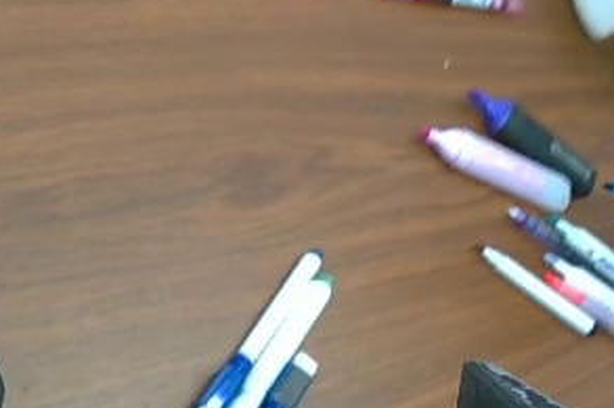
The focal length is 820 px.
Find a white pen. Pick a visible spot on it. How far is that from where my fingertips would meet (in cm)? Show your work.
Where the fingertips would meet: pixel (225, 378), depth: about 14.8 cm
White pen: pixel (497, 258), depth: about 46.2 cm
Ahead = object depth - fingertip depth = 46.2 - 14.8 = 31.4 cm
Right of the fingertips: about 13.6 cm
Down from the fingertips: about -1.6 cm
Distance = sqrt(ahead^2 + right^2 + down^2) = sqrt(31.4^2 + 13.6^2 + (-1.6)^2) = 34.3 cm
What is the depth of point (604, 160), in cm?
53.8
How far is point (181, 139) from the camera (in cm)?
41.6
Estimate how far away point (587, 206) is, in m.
0.52
